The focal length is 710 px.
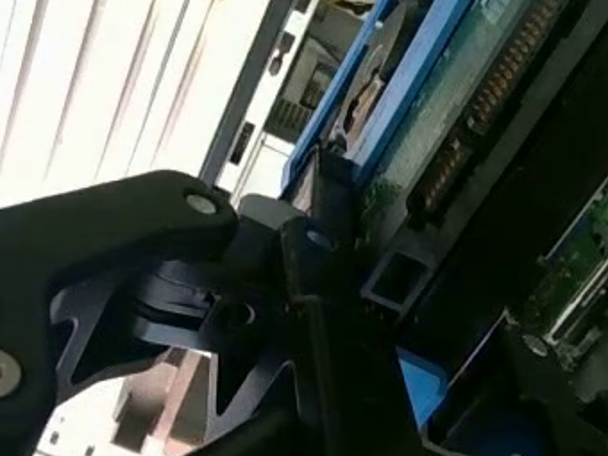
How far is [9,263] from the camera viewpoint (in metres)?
0.087

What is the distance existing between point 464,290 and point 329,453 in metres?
0.056

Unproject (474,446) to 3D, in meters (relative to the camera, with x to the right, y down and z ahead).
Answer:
(0.029, 0.038, 0.119)

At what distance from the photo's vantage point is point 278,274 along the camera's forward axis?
0.120m

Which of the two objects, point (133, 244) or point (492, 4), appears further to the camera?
point (492, 4)

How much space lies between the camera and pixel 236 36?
54.3 centimetres

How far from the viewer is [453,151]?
11.7 cm

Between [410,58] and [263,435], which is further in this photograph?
[410,58]

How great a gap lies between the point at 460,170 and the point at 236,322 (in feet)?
0.146

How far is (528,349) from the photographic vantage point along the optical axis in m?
0.127

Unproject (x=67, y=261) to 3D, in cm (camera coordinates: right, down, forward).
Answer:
(-3.0, 0.4, 9.1)

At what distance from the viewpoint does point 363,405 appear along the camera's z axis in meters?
0.086

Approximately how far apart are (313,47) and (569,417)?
0.303 meters

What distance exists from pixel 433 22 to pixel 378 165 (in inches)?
1.24

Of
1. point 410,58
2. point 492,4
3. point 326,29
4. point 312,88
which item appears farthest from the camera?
point 326,29

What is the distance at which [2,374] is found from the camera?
7.3 centimetres

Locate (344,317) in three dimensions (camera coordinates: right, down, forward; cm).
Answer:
(0.6, 1.3, 10.1)

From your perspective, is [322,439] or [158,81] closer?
[322,439]

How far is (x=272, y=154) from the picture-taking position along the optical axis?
40.8 cm

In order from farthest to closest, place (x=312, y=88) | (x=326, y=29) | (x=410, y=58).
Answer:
1. (x=326, y=29)
2. (x=312, y=88)
3. (x=410, y=58)

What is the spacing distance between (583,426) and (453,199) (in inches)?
1.65

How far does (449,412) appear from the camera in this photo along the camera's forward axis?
12.9cm
